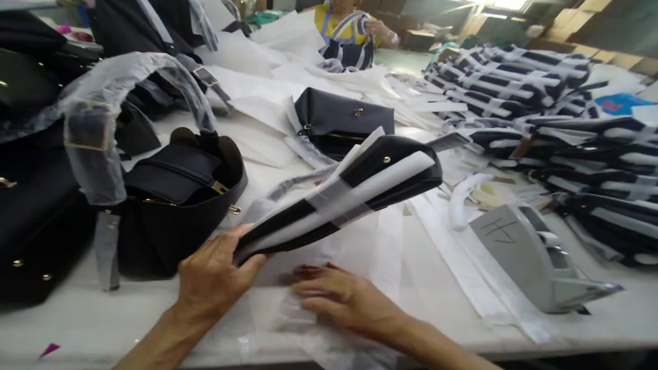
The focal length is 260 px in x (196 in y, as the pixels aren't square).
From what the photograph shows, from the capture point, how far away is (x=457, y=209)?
1.917ft

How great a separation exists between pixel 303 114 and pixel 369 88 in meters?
0.548

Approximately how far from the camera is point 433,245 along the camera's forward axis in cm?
50.0

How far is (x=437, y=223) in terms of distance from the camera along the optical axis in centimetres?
55.2

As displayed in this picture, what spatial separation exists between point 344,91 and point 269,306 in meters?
0.879

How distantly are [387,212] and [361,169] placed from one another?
0.300 metres

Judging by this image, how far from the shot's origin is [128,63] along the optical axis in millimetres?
205

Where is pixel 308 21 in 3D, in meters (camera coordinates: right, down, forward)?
(-0.071, -0.737, 0.882)

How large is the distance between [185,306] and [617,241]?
2.625 feet

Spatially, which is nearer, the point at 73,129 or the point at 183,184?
the point at 73,129

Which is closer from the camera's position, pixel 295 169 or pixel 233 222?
pixel 233 222

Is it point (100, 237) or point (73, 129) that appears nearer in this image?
point (73, 129)

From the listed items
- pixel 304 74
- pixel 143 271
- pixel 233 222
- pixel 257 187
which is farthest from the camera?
pixel 304 74

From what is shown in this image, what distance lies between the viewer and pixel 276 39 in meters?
0.868

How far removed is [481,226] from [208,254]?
51.2 cm

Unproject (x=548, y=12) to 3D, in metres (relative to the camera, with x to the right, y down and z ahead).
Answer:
(5.126, -5.385, 6.769)

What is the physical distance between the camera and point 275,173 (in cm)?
57.2

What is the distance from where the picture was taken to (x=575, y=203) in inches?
25.58

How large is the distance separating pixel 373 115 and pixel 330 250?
0.485m

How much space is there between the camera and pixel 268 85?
2.408 ft

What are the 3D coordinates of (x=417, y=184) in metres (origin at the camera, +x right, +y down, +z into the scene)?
(0.093, -0.001, 0.288)

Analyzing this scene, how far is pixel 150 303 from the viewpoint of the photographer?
1.019 feet

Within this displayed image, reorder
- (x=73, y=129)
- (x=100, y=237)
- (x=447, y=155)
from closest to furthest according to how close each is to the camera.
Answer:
(x=73, y=129), (x=100, y=237), (x=447, y=155)
